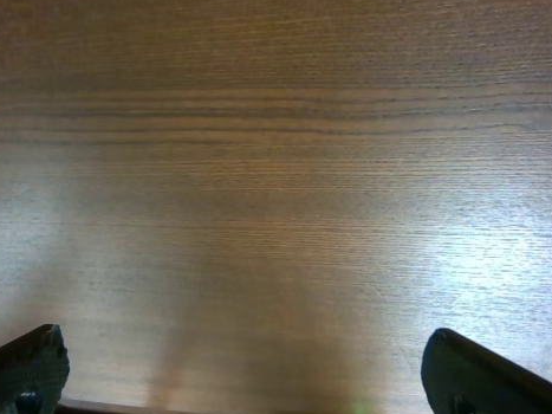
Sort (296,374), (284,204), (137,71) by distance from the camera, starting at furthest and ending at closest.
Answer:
(296,374) > (284,204) > (137,71)

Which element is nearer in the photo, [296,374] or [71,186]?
[71,186]

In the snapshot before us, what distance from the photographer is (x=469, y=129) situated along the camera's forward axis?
0.806 feet

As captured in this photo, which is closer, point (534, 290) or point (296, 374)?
point (534, 290)

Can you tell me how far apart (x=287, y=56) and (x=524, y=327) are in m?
0.268

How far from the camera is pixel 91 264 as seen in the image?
1.066 feet

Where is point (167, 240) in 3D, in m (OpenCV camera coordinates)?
(-0.089, 0.027, 0.306)

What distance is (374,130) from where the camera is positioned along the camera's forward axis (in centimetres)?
25.1

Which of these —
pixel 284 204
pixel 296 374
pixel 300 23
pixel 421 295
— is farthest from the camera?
pixel 296 374

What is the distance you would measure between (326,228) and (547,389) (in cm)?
21.9

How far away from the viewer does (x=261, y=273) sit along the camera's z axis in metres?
0.310

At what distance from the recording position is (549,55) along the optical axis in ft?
0.735

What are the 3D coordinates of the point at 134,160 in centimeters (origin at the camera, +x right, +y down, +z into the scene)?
(-10.5, -3.5, 27.7)

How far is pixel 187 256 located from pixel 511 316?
0.254 meters

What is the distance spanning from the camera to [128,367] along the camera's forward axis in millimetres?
381

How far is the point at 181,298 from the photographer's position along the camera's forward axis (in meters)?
0.331

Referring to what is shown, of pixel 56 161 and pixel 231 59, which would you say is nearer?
pixel 231 59

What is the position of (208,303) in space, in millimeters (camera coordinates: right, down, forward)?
(-59, 84, 331)

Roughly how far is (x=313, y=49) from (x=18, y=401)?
22.2 centimetres

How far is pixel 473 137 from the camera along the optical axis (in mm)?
248

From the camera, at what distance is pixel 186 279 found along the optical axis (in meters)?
0.321

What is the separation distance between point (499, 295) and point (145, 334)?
300 millimetres

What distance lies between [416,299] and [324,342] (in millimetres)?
86
